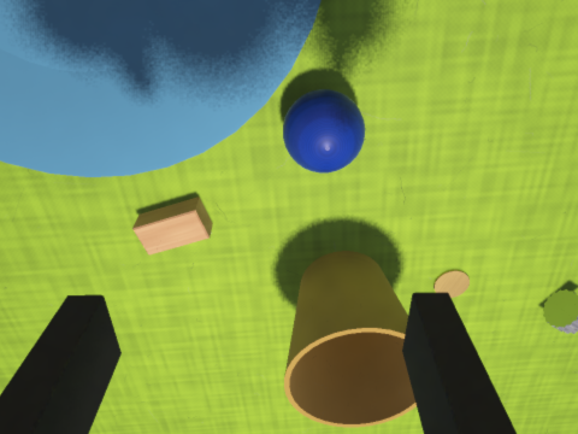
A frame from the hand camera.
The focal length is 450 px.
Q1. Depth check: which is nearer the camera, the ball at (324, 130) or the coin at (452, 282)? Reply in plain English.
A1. Pretty sure it's the ball.

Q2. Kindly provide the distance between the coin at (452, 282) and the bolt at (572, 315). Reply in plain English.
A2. Just about 3.3 inches.

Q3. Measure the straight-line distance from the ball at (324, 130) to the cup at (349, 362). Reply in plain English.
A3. About 6.5 inches.

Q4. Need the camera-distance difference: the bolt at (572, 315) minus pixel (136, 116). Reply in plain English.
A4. The bolt at (572, 315) is farther by 2.7 inches.

